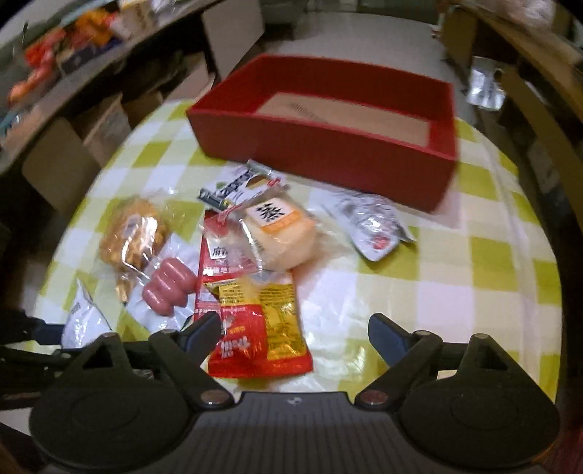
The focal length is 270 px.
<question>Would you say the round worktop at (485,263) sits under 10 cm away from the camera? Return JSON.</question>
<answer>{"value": false}</answer>
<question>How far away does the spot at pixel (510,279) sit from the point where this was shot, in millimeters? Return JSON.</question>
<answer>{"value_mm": 204}</answer>
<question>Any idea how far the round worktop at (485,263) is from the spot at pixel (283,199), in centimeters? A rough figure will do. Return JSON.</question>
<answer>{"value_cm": 20}</answer>
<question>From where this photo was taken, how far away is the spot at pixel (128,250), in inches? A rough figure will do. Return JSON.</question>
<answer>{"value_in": 9}</answer>
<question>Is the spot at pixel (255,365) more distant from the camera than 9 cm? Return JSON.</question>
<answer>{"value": true}</answer>
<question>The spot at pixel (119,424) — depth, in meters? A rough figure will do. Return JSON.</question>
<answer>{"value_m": 0.04}</answer>
